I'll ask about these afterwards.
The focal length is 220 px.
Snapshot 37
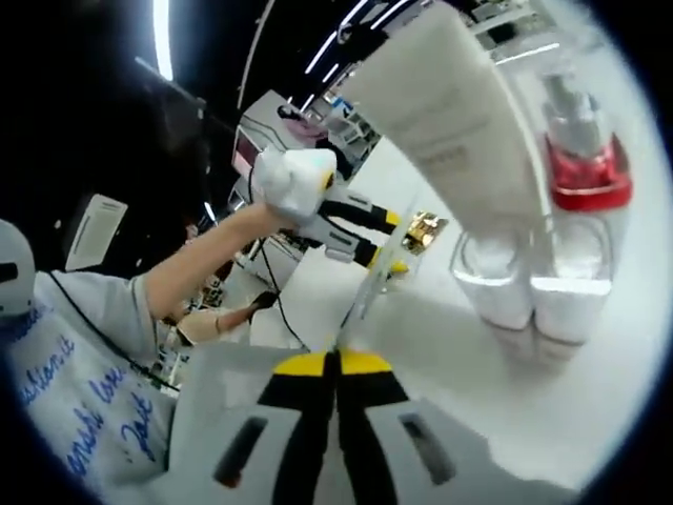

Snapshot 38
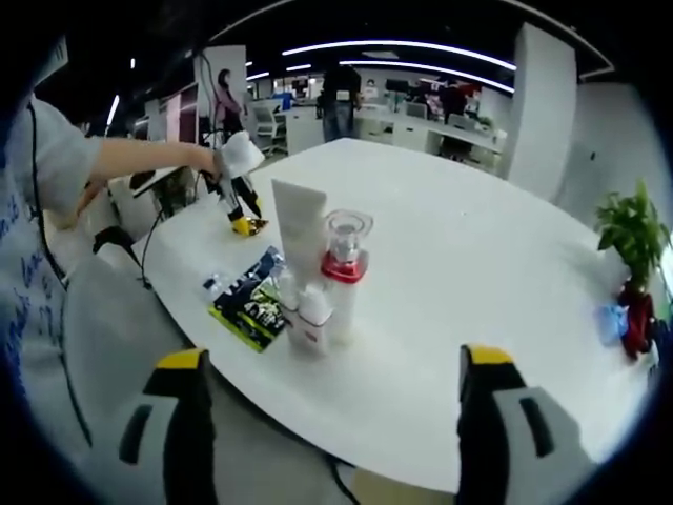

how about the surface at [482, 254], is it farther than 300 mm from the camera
Yes.

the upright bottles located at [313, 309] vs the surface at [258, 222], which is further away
The surface at [258, 222].

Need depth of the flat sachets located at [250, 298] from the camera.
~307 mm.

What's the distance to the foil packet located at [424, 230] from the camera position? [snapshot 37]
~272 mm.

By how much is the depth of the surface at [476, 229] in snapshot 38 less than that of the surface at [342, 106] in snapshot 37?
2487 mm.

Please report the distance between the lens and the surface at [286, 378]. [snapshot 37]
~78 mm.

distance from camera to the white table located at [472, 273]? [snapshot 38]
~349 mm.

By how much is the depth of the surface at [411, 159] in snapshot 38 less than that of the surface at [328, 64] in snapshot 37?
2953 mm.

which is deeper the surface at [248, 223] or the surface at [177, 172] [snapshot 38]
The surface at [177, 172].

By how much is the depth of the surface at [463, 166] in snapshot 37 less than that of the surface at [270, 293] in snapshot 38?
248 mm.

